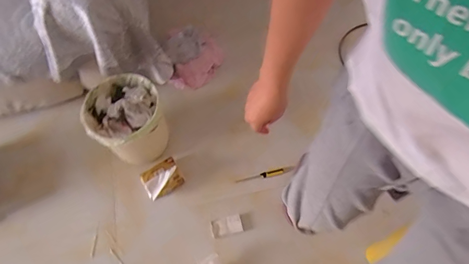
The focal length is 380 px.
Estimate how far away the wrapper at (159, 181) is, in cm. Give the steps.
Opposite edges: (143, 187), (178, 168)
Real size ≈ 13.5 cm
Size in the image = √((178 - 143)² + (187 - 168)²) = 40 px
Distance = focal length × real size / size in the image = 380 × 13.5 / 40 = 128.2 cm
